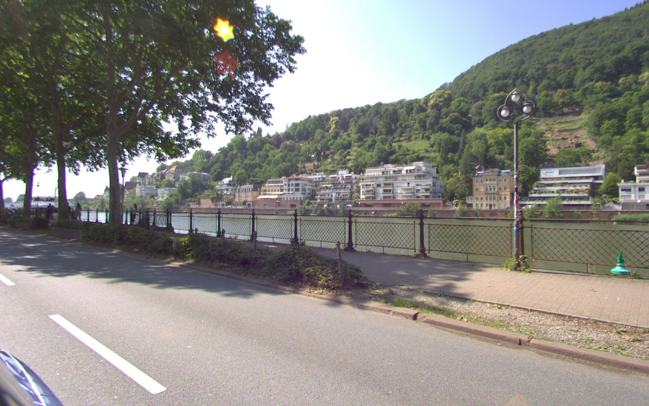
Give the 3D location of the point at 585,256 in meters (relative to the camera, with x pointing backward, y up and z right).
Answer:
(-7.78, -1.08, 5.46)

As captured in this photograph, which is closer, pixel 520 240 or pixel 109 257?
pixel 520 240

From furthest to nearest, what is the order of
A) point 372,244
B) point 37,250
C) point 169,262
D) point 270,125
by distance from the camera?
point 270,125
point 37,250
point 372,244
point 169,262

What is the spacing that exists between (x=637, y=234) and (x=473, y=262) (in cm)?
325

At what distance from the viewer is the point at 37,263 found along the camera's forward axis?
970 centimetres

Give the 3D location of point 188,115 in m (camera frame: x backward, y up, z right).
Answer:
(-25.59, 5.88, -9.44)

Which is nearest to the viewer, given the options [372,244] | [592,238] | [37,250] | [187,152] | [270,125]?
[592,238]

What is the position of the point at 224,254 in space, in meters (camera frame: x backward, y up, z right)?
(-9.28, -1.23, -2.50)

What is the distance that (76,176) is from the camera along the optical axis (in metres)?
50.6

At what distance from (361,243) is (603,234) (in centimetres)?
606

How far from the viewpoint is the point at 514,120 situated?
8.26 meters

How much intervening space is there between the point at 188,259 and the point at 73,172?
51084 millimetres

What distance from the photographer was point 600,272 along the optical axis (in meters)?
7.79

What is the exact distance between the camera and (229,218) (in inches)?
647

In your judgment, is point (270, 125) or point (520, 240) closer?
point (520, 240)

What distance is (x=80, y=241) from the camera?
54.0ft

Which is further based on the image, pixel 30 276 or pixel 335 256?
pixel 335 256

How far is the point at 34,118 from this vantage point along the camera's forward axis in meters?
35.3

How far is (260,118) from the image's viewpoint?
72.6 feet

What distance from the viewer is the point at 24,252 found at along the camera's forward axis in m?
12.3

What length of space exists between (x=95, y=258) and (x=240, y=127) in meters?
14.0

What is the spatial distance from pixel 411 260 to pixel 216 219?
10.1 meters

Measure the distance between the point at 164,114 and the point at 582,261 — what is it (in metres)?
31.6
